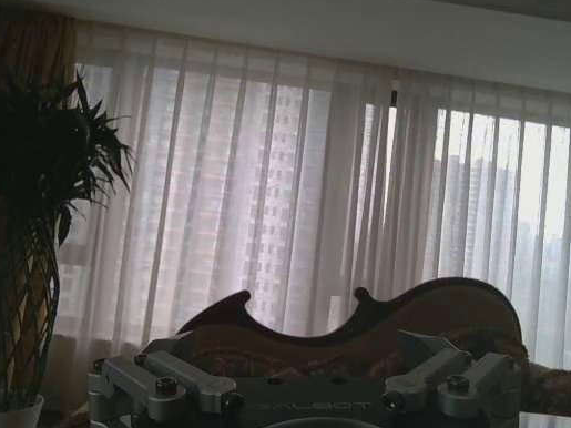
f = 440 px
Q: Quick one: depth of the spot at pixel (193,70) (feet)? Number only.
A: 8.9
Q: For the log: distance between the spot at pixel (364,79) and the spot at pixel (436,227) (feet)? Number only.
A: 3.4
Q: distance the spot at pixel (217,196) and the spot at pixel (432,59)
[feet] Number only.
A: 4.8
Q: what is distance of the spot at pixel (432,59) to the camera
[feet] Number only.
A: 8.2
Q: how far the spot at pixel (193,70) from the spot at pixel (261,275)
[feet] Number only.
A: 4.3
